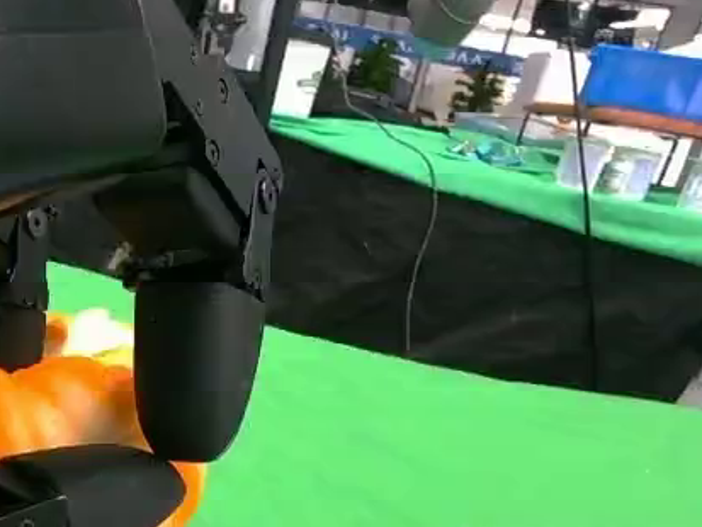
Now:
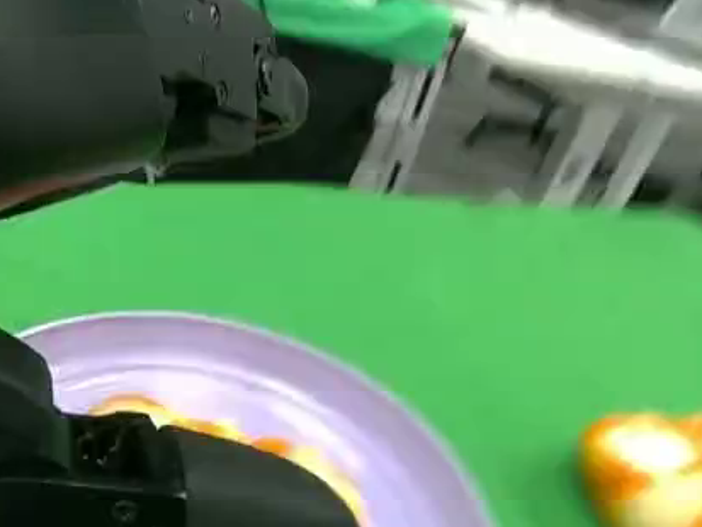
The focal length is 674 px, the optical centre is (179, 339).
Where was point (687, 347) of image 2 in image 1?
out of view
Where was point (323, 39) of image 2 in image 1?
[656, 250]
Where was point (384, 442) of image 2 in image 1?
out of view
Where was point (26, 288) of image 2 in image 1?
[397, 475]
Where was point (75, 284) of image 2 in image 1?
[451, 481]
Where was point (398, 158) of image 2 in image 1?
out of view
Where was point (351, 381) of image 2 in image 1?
out of view
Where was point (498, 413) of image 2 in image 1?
out of view
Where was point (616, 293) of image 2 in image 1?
out of view
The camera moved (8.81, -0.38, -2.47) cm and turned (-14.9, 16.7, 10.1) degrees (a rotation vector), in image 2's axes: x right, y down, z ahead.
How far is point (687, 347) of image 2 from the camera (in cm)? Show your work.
Same point in image 1: out of view, so can't triangulate
Depth by eye ≈ 39.3 cm
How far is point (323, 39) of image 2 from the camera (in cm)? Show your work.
Same point in image 1: (656, 250)
Lens distortion: too large to triangulate
Depth by eye ≈ 84.6 cm
